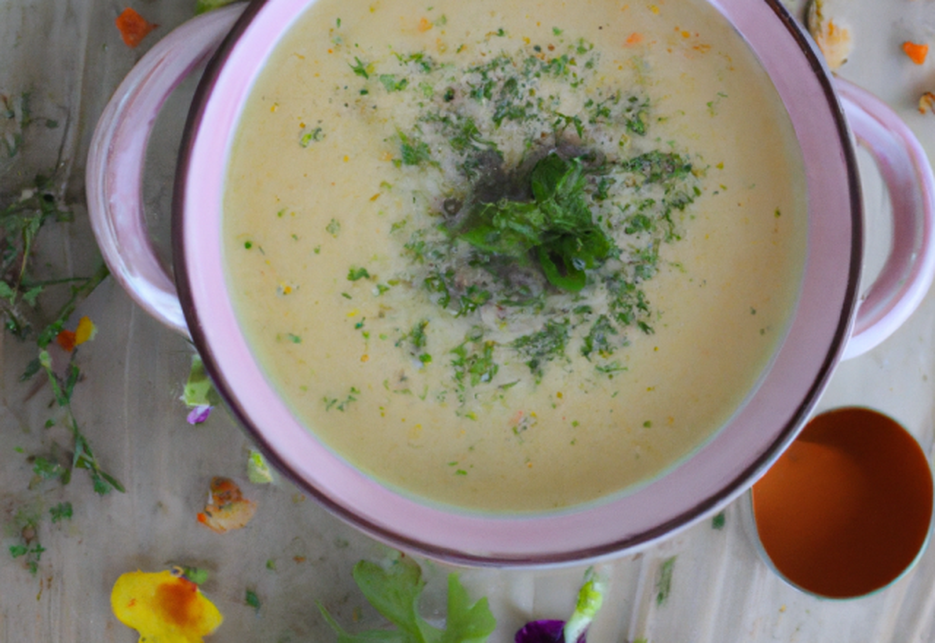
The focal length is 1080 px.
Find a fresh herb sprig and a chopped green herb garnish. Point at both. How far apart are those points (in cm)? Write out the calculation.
Fresh herb sprig: pixel (72, 424), depth ≈ 30.0 cm
Chopped green herb garnish: pixel (544, 225), depth ≈ 26.2 cm
Gap in the image plane ≈ 13.8 cm
Depth gap = 30.0 - 26.2 = 3.8 cm
Distance = √(gap in the image plane² + depth gap²) = √(13.8² + 3.8²) = 14.3 cm
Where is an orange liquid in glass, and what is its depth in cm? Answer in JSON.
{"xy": [846, 504], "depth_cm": 31.5}
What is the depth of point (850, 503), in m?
0.315
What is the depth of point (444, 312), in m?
0.269
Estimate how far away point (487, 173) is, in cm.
27.2
